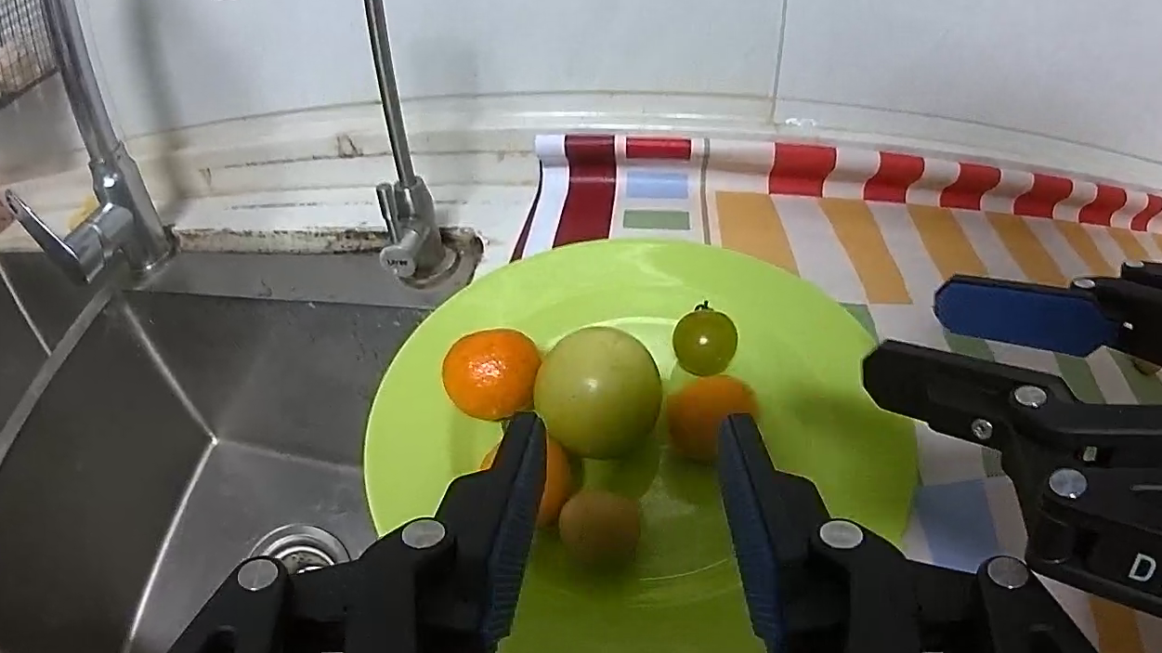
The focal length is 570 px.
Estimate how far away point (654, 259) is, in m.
0.293
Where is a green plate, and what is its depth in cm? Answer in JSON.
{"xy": [656, 626], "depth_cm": 15.6}
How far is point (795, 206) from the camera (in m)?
0.365
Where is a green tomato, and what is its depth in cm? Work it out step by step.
Pixel: (702, 337)
Edge pixels: (686, 371), (721, 312)
Size in pixels = sqrt((721 - 686)^2 + (371 - 312)^2) = 69 px
True size ≈ 2.9 cm
Depth = focal length * true size / size in pixels = 570 * 2.9 / 69 = 24.0 cm
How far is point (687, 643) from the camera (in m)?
0.149
